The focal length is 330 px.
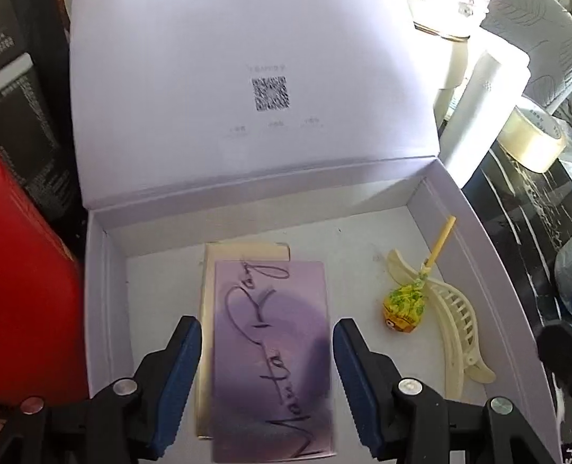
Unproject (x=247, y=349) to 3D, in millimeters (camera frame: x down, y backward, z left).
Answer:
(41, -108, 13)

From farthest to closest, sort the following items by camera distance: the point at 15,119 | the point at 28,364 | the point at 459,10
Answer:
the point at 459,10 → the point at 15,119 → the point at 28,364

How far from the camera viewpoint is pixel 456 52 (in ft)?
0.653

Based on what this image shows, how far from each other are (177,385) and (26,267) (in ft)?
0.236

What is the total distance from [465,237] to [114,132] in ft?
0.714

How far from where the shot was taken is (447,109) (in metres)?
0.245

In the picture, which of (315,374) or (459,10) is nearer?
(315,374)

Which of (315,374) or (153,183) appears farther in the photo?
(153,183)

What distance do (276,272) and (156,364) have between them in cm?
5.7

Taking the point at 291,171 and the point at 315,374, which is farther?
the point at 291,171

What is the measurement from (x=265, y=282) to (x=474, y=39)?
0.820 feet

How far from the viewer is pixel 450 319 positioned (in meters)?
0.180

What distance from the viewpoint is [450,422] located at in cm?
6.5

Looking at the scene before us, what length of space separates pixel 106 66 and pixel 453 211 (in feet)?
0.751

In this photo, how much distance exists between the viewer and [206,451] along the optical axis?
0.144 meters

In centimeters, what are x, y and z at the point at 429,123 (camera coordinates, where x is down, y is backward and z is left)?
(-7.3, -19.5, -9.7)

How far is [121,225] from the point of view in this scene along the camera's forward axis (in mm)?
170

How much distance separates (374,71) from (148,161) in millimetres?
143

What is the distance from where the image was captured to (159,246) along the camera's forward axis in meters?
0.199

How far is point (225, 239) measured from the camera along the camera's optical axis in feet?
0.706

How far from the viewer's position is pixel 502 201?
270 mm

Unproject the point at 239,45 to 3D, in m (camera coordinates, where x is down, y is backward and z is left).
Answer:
(-0.104, -0.159, 0.024)

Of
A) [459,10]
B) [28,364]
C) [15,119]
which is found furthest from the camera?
[459,10]
